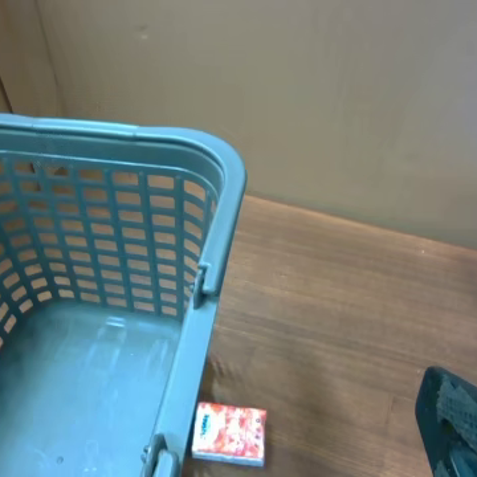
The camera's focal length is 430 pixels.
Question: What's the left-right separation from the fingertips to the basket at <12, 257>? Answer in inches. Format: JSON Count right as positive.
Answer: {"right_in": -8.6}

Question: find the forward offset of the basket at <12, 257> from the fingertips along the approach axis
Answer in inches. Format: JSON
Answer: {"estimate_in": 14.0}

